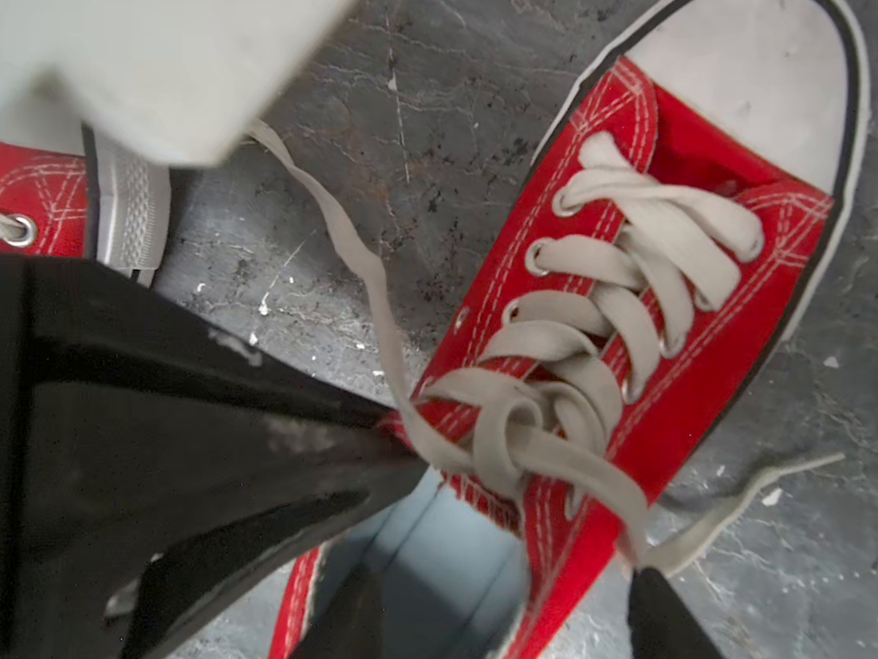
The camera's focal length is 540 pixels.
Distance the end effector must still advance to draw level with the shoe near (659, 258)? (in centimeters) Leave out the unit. 6.0
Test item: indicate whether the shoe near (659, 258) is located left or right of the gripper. right
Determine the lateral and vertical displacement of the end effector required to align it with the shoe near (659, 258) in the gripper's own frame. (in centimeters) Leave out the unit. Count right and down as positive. (3.6, -3.3)
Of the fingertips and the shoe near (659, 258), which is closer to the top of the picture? the shoe near (659, 258)
